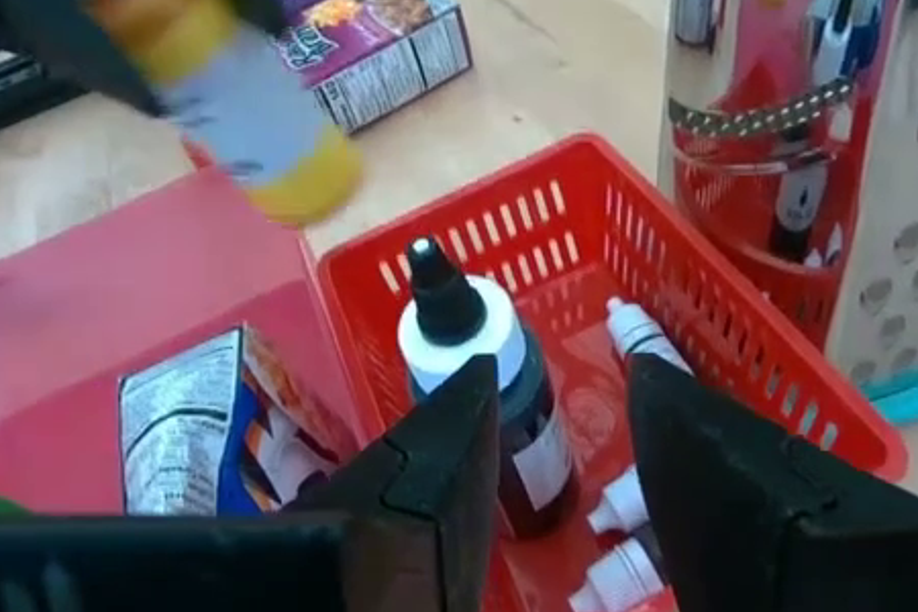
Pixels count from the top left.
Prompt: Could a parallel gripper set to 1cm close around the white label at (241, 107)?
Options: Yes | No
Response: No

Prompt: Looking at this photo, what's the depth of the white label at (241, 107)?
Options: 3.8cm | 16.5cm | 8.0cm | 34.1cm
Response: 16.5cm

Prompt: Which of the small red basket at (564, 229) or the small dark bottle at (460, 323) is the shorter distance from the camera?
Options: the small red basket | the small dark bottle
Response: the small dark bottle

